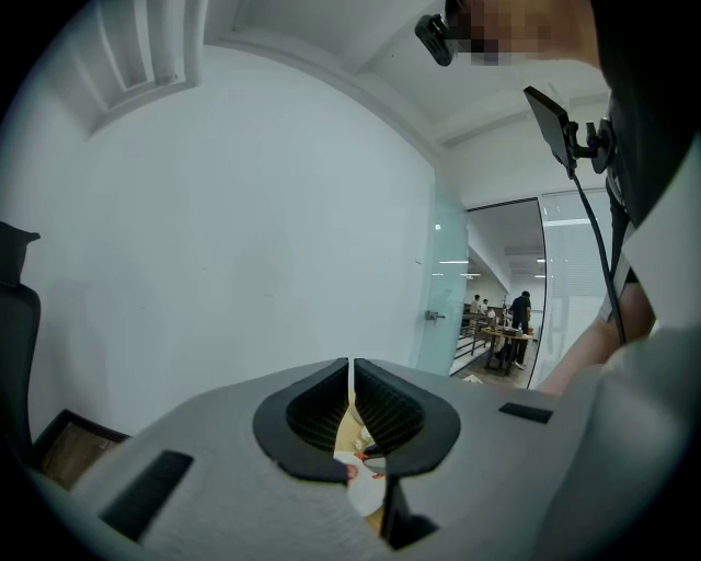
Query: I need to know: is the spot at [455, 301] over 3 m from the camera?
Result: Nope
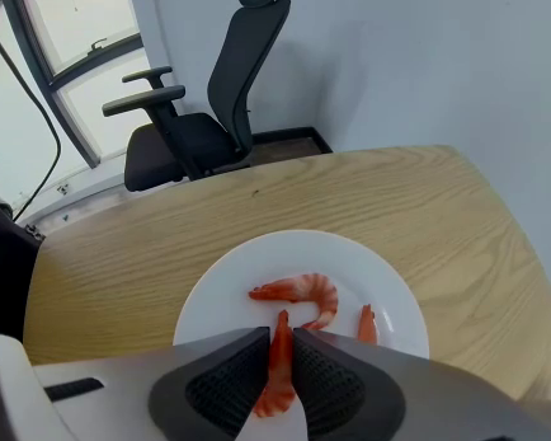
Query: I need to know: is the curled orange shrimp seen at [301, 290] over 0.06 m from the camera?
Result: Yep
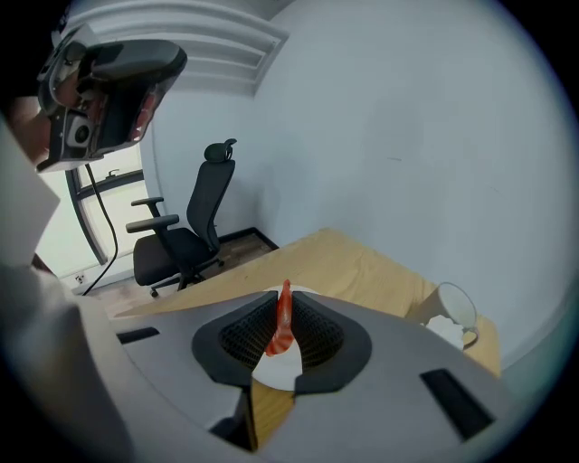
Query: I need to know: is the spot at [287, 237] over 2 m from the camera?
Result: Nope
